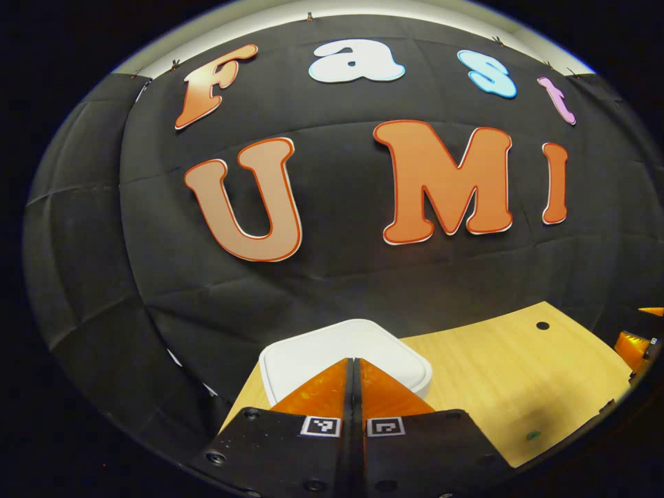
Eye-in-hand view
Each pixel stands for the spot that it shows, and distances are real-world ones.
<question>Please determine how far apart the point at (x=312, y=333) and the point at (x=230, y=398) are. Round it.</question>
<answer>~84 centimeters</answer>
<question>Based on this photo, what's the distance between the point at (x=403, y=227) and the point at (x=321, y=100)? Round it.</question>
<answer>Estimated: 39 centimeters.</answer>
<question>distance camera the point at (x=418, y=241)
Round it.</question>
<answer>Roughly 50 centimeters from the viewpoint.</answer>
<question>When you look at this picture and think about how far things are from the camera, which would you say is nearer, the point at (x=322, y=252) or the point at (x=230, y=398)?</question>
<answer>The point at (x=322, y=252), by the look of it.</answer>
